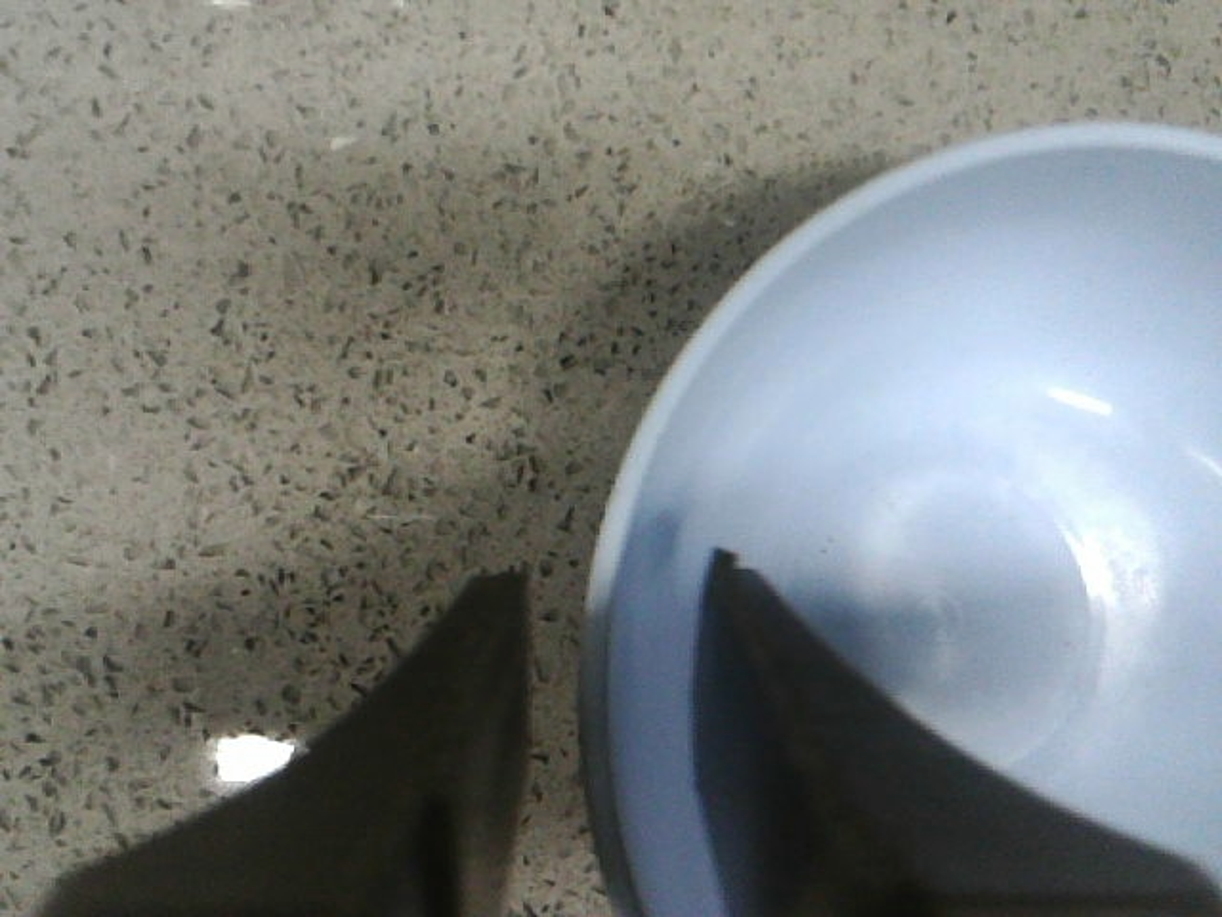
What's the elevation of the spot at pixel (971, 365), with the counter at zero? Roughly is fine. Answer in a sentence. It's 16 millimeters up.
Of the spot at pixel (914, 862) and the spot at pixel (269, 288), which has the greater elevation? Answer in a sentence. It's the spot at pixel (914, 862).
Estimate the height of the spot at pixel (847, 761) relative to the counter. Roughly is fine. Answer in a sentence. Its height is 84 millimeters.
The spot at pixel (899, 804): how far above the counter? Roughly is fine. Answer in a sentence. Its height is 90 millimeters.
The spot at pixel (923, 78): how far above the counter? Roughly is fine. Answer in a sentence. Its height is 0 millimeters.
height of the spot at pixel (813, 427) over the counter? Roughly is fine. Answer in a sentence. Its height is 16 millimeters.
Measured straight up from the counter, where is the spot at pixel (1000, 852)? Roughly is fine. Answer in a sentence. Its height is 97 millimeters.
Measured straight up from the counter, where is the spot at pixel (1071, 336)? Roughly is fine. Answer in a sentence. Its height is 23 millimeters.
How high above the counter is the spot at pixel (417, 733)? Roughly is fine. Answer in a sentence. It's 76 millimeters up.
